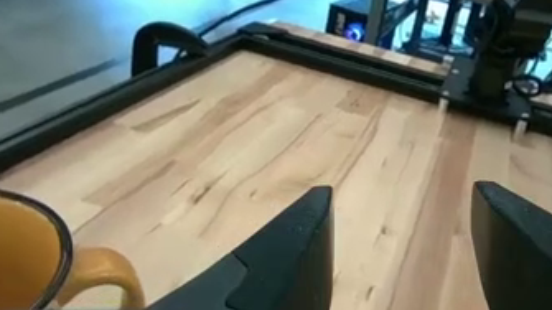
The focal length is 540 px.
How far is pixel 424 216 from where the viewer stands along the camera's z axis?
48.5 cm

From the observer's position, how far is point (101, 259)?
0.911ft

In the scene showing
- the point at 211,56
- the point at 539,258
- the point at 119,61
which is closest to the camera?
the point at 539,258

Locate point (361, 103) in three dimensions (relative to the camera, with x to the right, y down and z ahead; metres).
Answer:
(0.114, -0.069, 0.695)

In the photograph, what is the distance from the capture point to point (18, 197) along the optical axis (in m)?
0.287

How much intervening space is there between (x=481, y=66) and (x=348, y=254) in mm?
401

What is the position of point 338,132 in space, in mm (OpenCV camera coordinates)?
(74, -26, 613)

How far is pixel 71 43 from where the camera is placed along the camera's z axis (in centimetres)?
302.3

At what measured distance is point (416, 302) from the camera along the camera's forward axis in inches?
15.33

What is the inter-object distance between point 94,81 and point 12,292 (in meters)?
2.503

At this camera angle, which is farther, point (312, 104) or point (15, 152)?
point (312, 104)

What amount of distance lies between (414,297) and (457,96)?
39.3cm

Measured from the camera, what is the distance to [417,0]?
9.784ft

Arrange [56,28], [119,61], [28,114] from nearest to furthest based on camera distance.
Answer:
[28,114] → [119,61] → [56,28]

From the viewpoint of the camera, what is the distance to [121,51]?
118.37 inches

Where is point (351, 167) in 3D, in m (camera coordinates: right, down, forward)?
(0.079, 0.012, 0.548)

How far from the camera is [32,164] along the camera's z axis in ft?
1.587

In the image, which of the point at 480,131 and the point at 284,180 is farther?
the point at 480,131

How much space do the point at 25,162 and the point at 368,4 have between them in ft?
8.106

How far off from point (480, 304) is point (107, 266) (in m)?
0.269

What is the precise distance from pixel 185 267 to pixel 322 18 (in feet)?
11.101

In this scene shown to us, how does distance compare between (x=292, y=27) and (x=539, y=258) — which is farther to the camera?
(x=292, y=27)

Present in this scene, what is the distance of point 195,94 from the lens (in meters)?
0.650
